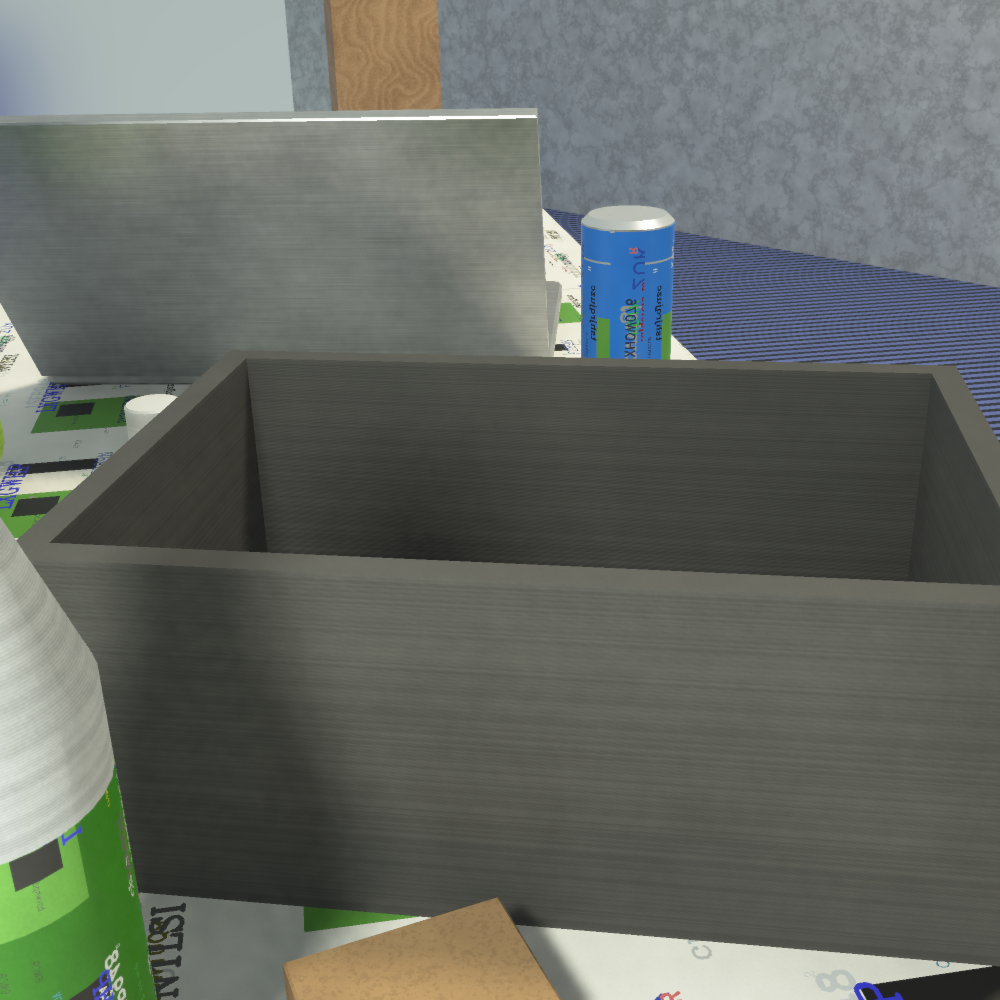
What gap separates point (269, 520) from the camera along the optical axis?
567mm

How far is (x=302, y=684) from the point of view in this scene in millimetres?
370

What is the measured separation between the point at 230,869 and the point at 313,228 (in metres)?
0.449

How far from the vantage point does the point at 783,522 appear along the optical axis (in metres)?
0.531

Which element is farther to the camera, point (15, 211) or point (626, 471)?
point (15, 211)

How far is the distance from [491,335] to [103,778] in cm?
58.4

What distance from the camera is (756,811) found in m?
0.365

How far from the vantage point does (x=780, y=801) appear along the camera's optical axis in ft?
1.188

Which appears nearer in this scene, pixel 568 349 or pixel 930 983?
pixel 930 983

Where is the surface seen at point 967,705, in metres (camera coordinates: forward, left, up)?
(0.341, -0.125, -0.055)

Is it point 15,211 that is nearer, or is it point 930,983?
point 930,983

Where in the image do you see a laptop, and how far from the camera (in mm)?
(271, 238), 763 mm

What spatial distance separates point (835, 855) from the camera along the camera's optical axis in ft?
1.204

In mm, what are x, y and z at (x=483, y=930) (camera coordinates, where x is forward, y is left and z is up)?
(362, 5, -123)

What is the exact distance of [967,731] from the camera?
34.4cm

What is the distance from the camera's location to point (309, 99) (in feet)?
18.472

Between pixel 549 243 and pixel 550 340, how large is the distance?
1.204 feet

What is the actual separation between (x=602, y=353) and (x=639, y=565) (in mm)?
217
